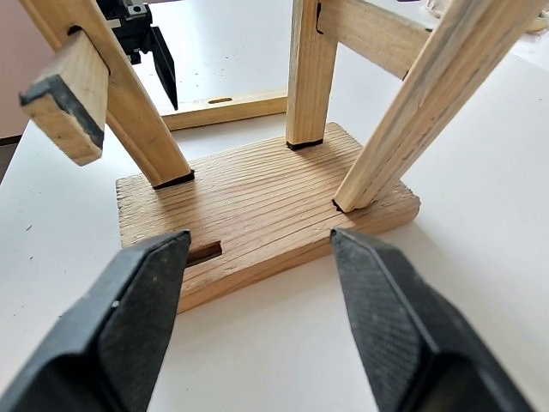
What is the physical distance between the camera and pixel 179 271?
0.093 m

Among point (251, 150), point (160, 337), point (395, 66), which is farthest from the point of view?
point (251, 150)

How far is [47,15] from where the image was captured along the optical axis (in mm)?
126

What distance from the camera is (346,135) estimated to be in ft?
0.875

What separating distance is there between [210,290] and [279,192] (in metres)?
0.096

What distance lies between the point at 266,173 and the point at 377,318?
182mm

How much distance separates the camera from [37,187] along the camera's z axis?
264mm

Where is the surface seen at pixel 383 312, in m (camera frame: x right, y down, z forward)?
(0.028, 0.023, 0.065)

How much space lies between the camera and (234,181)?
0.748 ft

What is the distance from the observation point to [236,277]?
6.86 inches

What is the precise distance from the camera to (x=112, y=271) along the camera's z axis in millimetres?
66

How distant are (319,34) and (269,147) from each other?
0.322 feet

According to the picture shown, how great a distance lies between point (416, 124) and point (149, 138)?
17.5 cm

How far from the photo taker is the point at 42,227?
0.230m

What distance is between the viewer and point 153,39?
0.244 m

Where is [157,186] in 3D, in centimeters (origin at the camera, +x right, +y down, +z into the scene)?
(-9.6, -2.9, 22.3)

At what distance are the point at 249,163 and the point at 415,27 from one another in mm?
153

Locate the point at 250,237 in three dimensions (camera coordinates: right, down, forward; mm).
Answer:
(-14, 12, 189)

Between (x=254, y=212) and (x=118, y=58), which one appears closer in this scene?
(x=118, y=58)

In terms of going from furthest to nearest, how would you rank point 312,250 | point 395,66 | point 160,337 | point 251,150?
point 251,150
point 312,250
point 395,66
point 160,337

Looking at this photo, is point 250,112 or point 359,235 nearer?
point 359,235

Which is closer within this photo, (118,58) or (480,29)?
(480,29)

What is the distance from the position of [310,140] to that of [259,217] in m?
0.101
